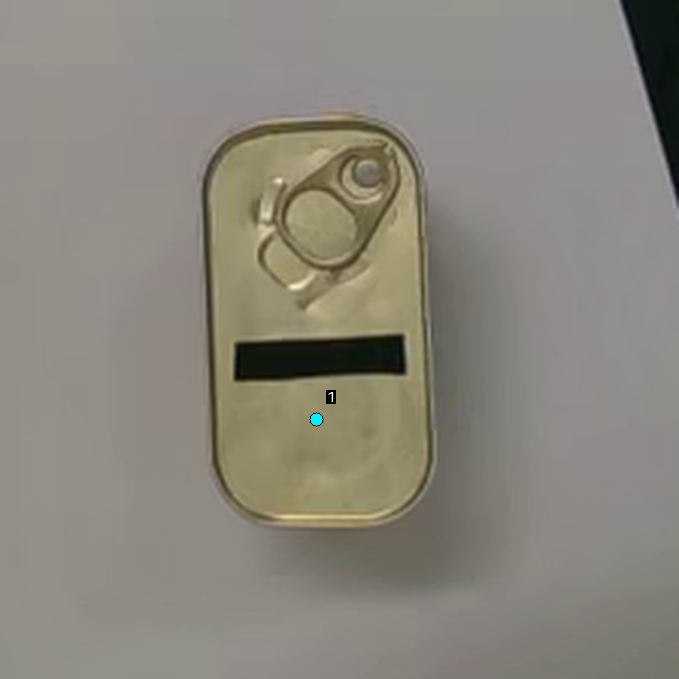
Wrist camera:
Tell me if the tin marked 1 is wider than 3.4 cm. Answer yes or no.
Yes
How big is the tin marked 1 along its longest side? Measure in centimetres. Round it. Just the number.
10
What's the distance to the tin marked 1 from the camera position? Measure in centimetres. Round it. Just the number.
30
